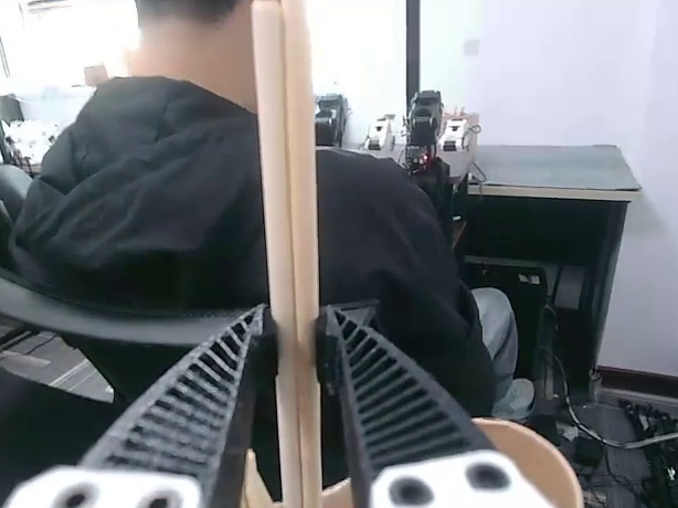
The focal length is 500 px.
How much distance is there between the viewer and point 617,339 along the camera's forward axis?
5.121 ft

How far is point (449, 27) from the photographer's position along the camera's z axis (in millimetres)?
1447

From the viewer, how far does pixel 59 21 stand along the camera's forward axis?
5.838 ft

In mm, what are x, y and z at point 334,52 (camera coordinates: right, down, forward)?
(-16, -631, 1567)

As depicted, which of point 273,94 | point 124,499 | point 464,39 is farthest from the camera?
point 464,39

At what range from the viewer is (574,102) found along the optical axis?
1404 millimetres

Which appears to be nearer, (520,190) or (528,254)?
(520,190)

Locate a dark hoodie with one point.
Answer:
(209, 211)

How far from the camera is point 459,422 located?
9.1 cm

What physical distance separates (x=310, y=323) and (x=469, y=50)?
4.929 feet

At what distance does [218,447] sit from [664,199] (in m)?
1.601

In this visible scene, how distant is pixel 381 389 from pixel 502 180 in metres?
1.247

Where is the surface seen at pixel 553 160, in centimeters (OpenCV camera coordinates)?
(59.6, -25.9, 139.8)

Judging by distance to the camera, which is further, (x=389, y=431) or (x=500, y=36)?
(x=500, y=36)

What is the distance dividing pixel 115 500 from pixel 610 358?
1783mm

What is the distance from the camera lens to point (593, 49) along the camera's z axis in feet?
4.397

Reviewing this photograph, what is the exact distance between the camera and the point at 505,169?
135.1cm

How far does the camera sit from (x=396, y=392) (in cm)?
10.0
